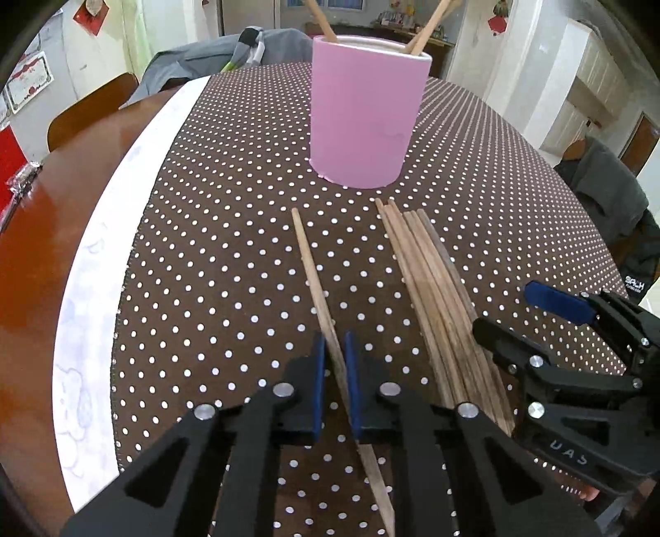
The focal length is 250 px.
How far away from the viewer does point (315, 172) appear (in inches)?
7.44

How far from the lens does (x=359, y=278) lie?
0.473ft

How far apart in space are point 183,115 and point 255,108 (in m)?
0.108

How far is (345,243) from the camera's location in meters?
0.156

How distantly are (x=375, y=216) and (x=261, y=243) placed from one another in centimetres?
7.9

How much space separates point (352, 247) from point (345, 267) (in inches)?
0.61

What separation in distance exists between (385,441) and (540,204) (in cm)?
30.1

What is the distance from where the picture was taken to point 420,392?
11.4cm

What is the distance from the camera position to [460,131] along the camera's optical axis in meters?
0.268

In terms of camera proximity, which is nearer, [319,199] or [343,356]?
[343,356]

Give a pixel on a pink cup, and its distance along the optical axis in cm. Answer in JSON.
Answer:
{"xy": [362, 120], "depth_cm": 14.0}

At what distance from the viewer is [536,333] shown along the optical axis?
0.132m

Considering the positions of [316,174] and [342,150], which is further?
[316,174]

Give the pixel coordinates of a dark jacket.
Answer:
(611, 194)

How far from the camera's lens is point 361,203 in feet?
0.574

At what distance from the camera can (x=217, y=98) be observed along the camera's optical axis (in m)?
0.277

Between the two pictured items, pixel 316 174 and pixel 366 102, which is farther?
pixel 316 174

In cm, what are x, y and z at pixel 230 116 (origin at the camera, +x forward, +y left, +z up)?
(24.1, 12.1, 19.0)

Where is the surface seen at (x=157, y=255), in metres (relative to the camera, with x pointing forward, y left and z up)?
(0.141, 0.117, 0.014)

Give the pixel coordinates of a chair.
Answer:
[91, 112]
